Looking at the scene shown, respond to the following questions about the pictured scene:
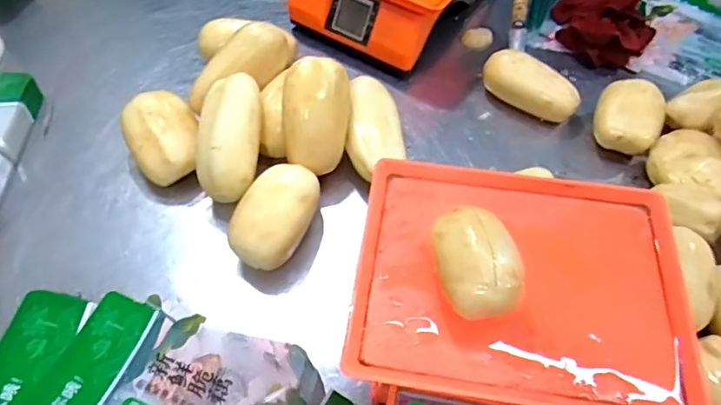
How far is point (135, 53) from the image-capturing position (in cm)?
87.0

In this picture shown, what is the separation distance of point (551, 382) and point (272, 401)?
0.228 metres

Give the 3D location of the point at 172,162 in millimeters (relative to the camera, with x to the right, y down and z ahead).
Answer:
(-238, -50, 662)

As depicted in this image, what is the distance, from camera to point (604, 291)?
0.468 metres

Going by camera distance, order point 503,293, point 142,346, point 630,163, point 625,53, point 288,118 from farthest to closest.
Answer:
point 625,53, point 630,163, point 288,118, point 142,346, point 503,293

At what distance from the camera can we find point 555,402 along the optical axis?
428 mm

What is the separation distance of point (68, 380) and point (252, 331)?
0.606 feet

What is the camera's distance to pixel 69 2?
0.994 m

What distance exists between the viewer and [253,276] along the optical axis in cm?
62.4

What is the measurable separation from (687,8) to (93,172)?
3.300ft

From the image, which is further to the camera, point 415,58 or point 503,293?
point 415,58

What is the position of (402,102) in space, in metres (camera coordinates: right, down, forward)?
(0.064, -0.152, 0.800)

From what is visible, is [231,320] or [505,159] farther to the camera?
[505,159]

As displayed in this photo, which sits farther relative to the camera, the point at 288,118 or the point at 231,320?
the point at 288,118

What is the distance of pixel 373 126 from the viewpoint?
68.9cm

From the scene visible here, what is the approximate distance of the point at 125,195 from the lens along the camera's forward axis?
0.691 m

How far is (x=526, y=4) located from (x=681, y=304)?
0.611m

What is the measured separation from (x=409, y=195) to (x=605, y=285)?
0.202 meters

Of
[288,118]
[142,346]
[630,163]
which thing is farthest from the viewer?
[630,163]

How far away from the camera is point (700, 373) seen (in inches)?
17.17

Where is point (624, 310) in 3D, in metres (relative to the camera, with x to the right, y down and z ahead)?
(0.232, 0.095, 0.460)

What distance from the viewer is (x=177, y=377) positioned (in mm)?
507

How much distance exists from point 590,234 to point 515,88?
0.317 m
